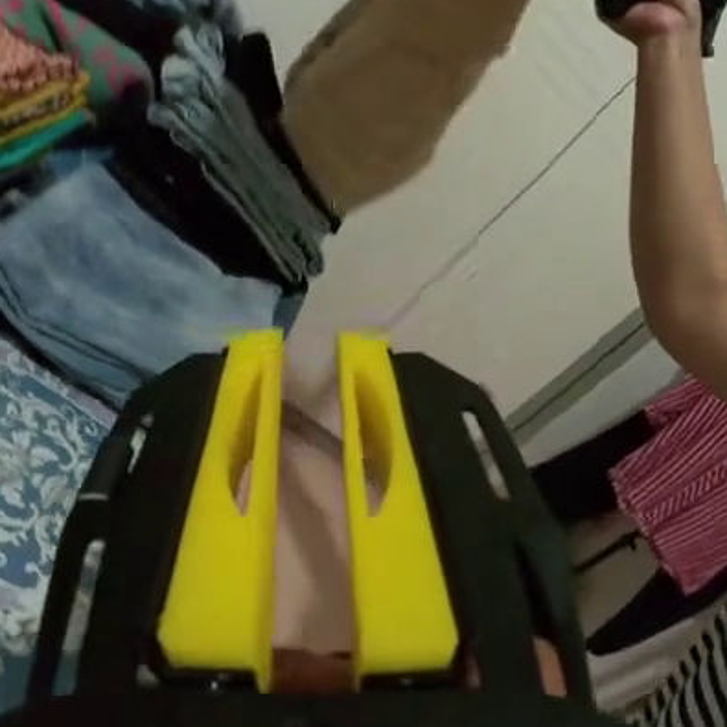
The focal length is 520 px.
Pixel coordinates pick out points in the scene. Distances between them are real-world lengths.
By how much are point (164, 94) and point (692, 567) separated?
2302mm

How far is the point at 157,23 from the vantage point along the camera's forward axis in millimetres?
1066

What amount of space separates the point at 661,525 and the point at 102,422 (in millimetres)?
1906

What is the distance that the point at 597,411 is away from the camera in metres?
2.168

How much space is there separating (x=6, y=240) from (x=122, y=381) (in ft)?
0.928

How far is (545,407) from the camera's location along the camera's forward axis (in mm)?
2173

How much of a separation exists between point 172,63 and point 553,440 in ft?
6.800

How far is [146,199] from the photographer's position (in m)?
1.015

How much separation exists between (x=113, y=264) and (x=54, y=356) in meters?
0.224

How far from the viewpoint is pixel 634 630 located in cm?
186.3

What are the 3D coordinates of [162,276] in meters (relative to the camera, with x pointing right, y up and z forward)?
(-0.379, 0.165, 0.927)

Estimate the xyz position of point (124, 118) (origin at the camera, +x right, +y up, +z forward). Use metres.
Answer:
(-0.590, 0.618, 1.123)

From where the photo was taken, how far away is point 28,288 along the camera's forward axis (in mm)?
667

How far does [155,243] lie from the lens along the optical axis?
3.168ft

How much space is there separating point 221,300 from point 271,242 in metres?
0.286

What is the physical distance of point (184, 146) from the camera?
1.091 m

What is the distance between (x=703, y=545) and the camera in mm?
1667

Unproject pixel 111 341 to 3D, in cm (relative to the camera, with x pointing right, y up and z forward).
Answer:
(-37.8, 3.3, 71.9)
